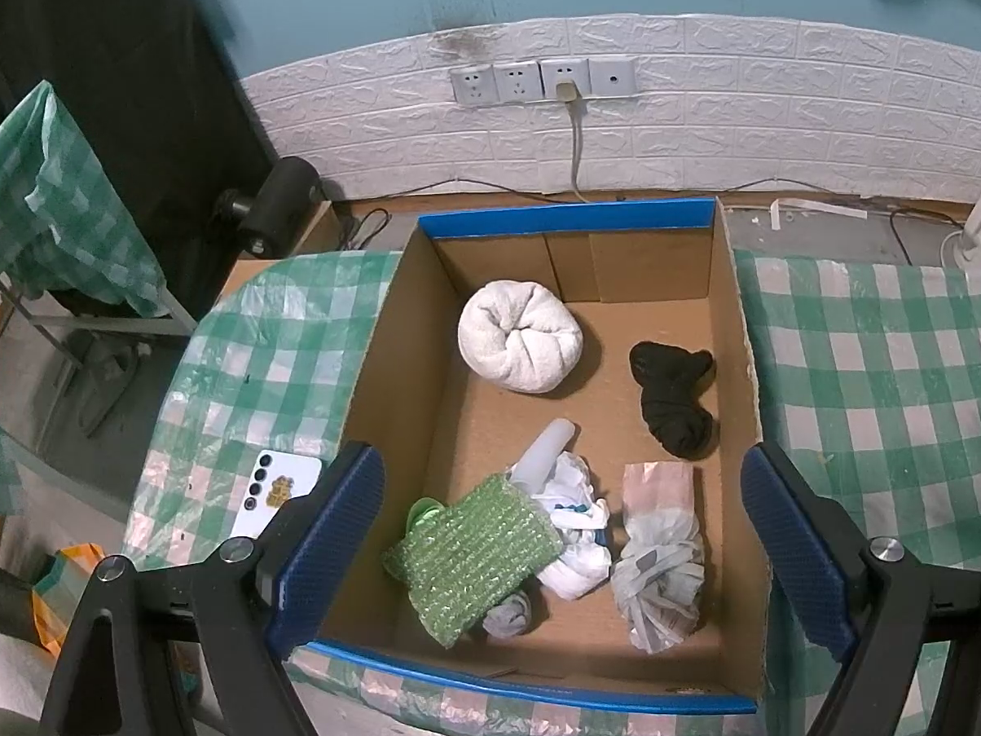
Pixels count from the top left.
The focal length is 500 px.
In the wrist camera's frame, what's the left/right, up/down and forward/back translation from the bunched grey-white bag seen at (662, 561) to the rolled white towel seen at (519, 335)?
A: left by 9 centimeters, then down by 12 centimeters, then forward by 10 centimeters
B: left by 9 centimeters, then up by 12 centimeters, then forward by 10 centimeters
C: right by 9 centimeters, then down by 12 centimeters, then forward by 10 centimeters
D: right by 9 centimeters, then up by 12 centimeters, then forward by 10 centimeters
B
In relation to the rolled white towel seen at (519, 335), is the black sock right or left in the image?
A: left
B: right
B
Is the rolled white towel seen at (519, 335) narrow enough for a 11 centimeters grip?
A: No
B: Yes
B
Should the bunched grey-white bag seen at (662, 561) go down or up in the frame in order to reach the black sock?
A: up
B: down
A
